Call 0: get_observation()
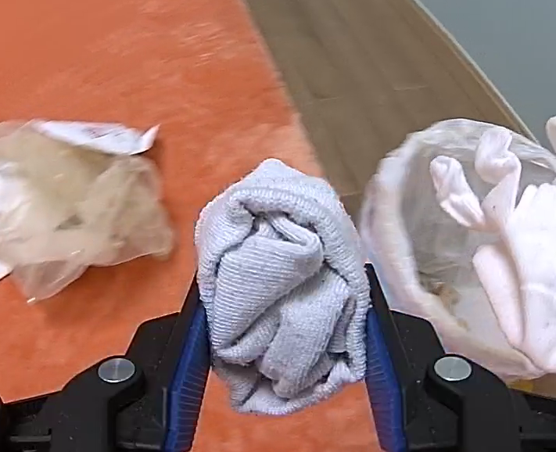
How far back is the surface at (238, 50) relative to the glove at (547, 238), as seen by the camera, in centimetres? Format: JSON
{"value_cm": 38.7}
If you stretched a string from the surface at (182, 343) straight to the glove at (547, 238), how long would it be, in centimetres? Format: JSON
{"value_cm": 11.8}
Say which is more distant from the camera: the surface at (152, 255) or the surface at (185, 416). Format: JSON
{"value": "surface at (152, 255)"}
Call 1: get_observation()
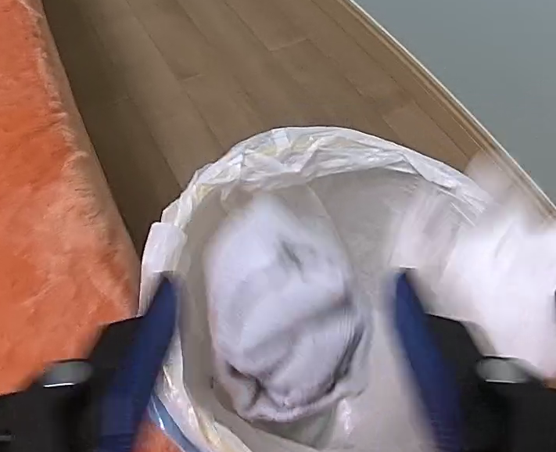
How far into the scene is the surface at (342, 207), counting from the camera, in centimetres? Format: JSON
{"value_cm": 39.0}
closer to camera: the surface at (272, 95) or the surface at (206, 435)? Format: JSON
{"value": "surface at (206, 435)"}
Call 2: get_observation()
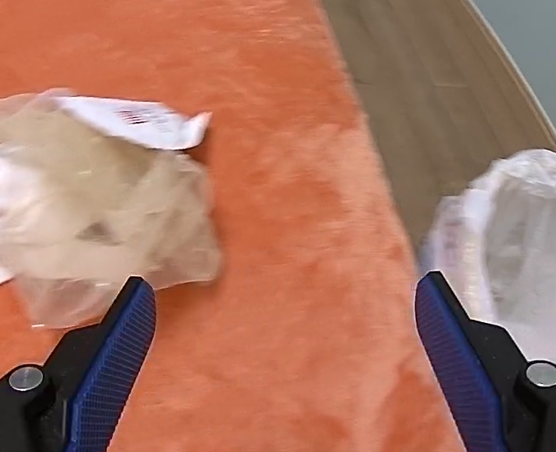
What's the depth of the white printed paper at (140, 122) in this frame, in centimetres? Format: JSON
{"value_cm": 29.4}
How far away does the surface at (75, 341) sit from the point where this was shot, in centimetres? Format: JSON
{"value_cm": 9.1}
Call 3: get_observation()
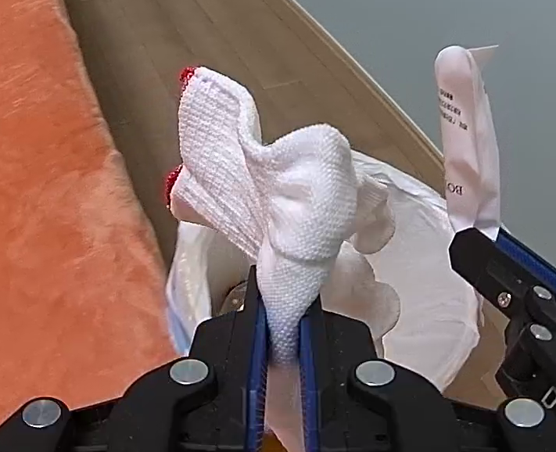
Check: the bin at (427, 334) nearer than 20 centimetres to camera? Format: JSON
{"value": false}
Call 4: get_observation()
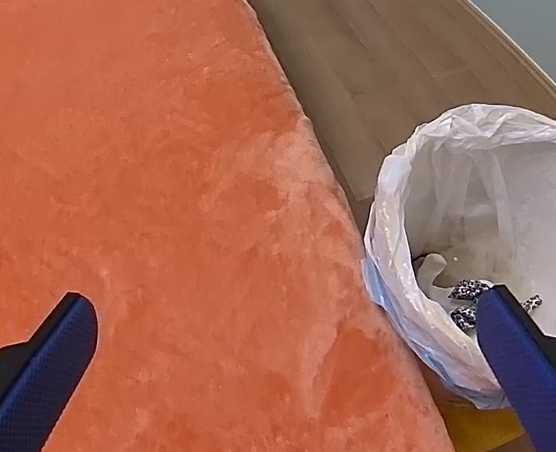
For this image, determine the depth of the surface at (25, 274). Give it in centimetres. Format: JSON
{"value_cm": 37.8}
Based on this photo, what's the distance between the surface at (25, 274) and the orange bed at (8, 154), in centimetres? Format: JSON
{"value_cm": 16.1}
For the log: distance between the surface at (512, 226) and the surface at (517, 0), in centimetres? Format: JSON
{"value_cm": 93.0}
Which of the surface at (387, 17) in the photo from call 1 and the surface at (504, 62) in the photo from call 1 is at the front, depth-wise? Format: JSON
{"value": "surface at (504, 62) in the photo from call 1"}
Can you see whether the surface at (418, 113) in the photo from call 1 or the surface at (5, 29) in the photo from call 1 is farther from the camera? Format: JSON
{"value": "surface at (418, 113) in the photo from call 1"}
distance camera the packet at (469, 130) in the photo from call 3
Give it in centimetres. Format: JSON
{"value_cm": 15.2}
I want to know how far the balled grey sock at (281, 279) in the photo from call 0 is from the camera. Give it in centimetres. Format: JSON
{"value_cm": 9.7}
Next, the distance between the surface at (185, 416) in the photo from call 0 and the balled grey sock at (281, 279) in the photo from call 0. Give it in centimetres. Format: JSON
{"value_cm": 3.4}
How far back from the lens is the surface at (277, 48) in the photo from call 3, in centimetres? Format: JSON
{"value_cm": 137.4}
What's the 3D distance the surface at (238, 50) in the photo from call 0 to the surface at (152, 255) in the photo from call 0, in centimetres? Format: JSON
{"value_cm": 28.1}
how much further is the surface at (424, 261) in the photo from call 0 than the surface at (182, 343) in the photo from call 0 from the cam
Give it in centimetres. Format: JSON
{"value_cm": 47.0}
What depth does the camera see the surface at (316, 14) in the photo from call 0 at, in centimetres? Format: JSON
{"value_cm": 143.5}
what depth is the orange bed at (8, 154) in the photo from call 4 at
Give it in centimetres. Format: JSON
{"value_cm": 45.8}
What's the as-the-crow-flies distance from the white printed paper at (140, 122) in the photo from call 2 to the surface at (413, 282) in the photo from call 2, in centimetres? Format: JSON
{"value_cm": 22.2}
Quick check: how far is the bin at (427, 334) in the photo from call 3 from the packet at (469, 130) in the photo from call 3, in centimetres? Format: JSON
{"value_cm": 32.1}
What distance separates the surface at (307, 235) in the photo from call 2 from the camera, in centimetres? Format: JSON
{"value_cm": 33.7}
